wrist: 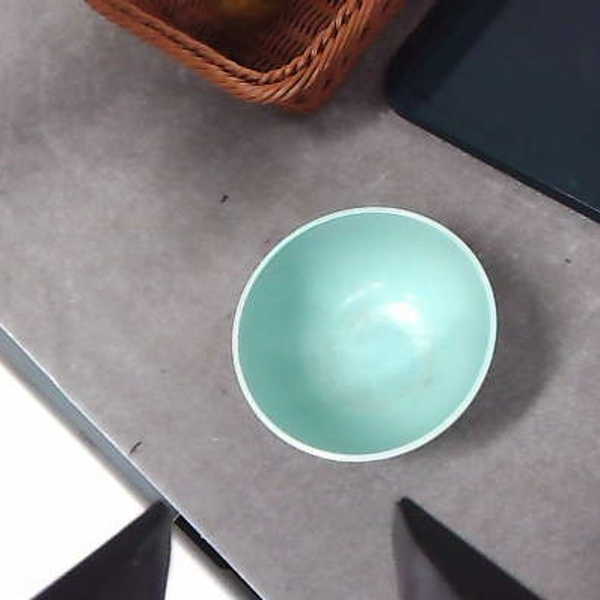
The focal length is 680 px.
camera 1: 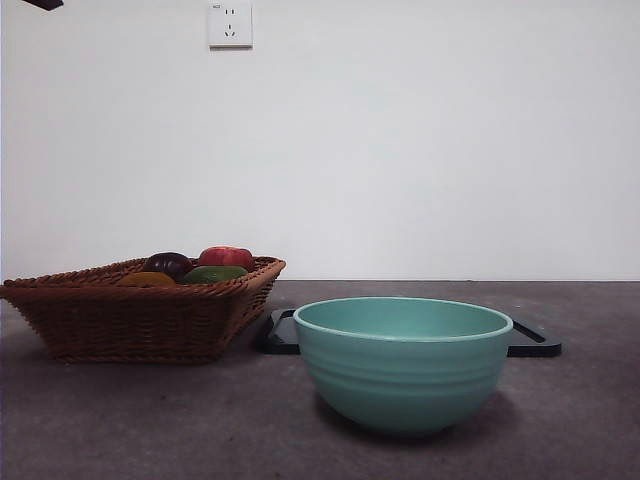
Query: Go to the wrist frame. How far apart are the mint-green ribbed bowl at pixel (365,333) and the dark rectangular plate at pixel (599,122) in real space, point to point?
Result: 161 millimetres
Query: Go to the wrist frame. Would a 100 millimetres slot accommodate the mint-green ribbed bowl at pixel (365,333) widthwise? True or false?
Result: False
